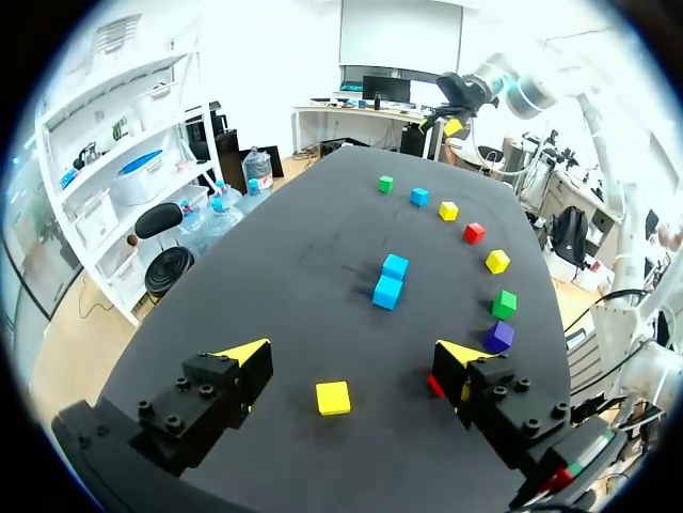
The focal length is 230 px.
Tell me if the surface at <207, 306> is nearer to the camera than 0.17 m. no
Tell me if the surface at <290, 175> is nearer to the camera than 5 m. yes
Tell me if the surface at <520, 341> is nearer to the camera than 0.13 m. no
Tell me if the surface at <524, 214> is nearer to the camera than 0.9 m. yes
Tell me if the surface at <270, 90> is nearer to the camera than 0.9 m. no
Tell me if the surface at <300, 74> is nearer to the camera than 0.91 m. no
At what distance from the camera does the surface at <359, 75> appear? ~2.55 m
